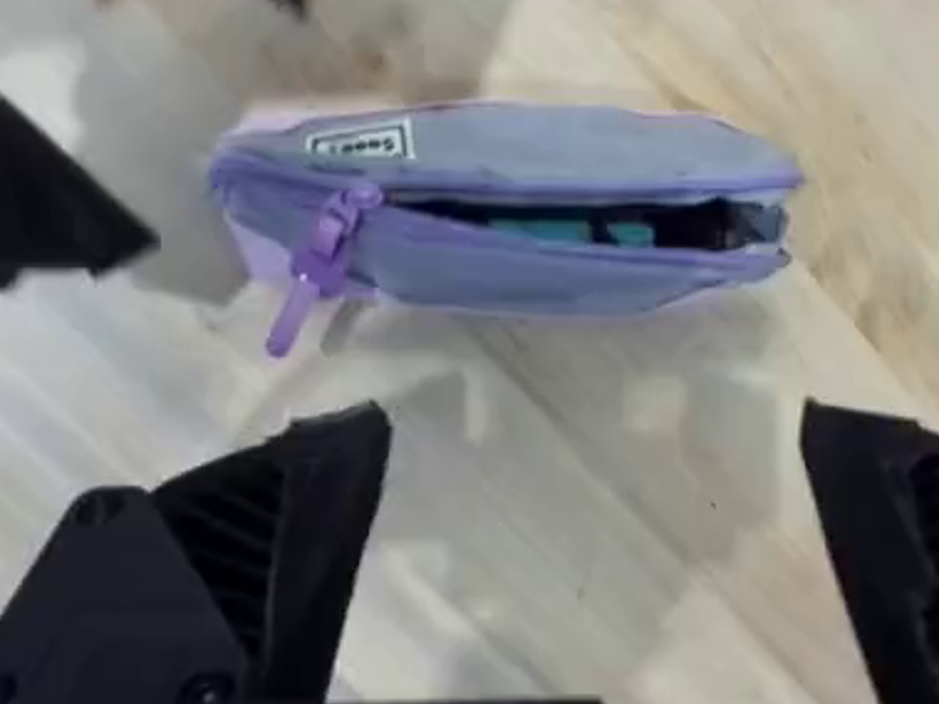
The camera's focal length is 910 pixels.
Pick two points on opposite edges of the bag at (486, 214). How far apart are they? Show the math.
Physical span ≈ 22.2 cm
Endpoints: (238, 244), (802, 177)
Span in the image = √((802 - 238)² + (244 - 177)²) = 568 px
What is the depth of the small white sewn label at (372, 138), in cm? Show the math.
Physical span ≈ 3.7 cm
Endpoints: (308, 138), (412, 138)
Span in the image = 412 - 308 = 104 px
Distance from the camera = focal length × physical span / span in the image = 910 × 3.7 / 104 = 32.4 cm
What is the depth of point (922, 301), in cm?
43.7
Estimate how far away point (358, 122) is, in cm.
33.8
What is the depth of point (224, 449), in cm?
38.7
